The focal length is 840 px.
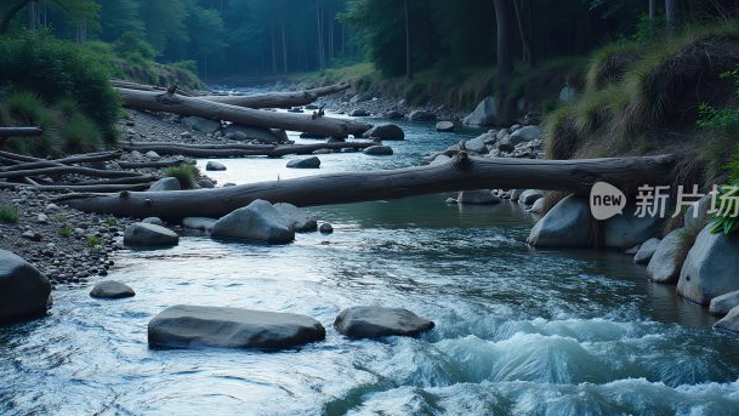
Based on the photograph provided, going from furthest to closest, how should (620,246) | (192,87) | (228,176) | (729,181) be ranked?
(192,87)
(228,176)
(620,246)
(729,181)

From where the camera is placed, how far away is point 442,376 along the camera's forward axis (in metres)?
5.79

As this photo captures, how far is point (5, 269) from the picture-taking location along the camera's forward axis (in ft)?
22.0

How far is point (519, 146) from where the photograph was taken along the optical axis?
60.4 feet

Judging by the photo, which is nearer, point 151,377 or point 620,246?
point 151,377

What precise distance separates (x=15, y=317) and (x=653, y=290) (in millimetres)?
5707

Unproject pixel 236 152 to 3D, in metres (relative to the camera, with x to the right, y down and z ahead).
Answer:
(-3.18, -1.33, 20.10)

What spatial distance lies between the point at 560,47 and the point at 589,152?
25.0 m

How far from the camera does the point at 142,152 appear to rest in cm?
1822

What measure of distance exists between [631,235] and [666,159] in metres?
0.97

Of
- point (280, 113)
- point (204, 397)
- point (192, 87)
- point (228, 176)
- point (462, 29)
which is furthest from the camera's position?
point (192, 87)

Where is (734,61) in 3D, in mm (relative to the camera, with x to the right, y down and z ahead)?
(4679, -1881, 10764)

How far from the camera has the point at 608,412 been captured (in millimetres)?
5137

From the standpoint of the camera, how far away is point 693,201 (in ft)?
30.1

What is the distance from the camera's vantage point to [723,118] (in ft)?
30.3

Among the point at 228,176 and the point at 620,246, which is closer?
the point at 620,246

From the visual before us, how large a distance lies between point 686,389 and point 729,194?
2.74 meters

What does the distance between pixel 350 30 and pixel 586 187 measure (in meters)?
71.4

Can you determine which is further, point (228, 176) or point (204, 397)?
point (228, 176)

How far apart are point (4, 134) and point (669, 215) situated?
889 centimetres

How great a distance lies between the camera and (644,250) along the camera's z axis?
9193 mm

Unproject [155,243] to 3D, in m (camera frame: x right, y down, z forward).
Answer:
(-2.55, 0.42, 10.09)

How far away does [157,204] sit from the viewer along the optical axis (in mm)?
11374
